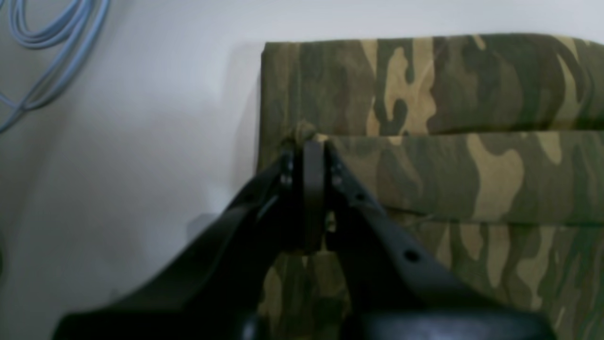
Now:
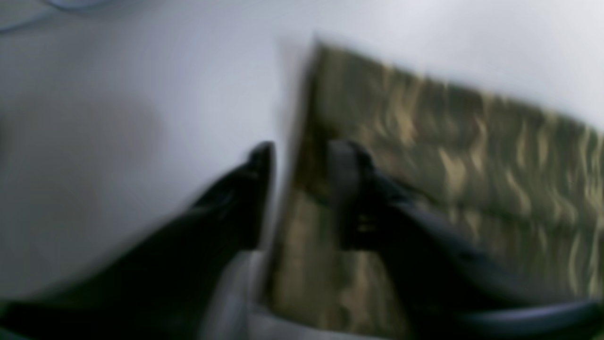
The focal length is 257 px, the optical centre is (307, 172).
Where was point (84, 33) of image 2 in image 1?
[25, 118]
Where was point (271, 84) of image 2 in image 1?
[205, 134]
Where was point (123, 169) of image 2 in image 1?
[87, 258]
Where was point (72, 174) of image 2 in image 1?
[52, 266]
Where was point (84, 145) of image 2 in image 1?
[53, 237]
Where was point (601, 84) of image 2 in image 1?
out of view
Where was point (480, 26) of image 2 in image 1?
out of view
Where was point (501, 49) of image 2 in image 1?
out of view
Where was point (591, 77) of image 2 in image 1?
out of view
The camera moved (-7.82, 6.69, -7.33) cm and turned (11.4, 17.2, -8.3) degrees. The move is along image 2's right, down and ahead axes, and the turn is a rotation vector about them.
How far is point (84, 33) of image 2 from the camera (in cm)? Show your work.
Match in image 1: (25, 118)
Lens distortion: too large to triangulate
Depth by eye ≈ 20.1 cm
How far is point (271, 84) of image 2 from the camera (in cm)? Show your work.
Match in image 1: (205, 134)
Lens distortion: small
Without the rotation = (205, 134) rotated by (-11.4, -17.2, 8.3) degrees = (107, 160)
Disparity in x = 107 - 271 = -164 px
Pixels from centre = 107 - 307 = -200 px
Depth = (focal length * move right - pixels from centre * move ahead) / disparity = (257 * (-7.82) - (-200) * (-7.33)) / (-164) = (-2009.74 - 1466) / (-164) = -3475.74 / (-164) = 21.2 cm
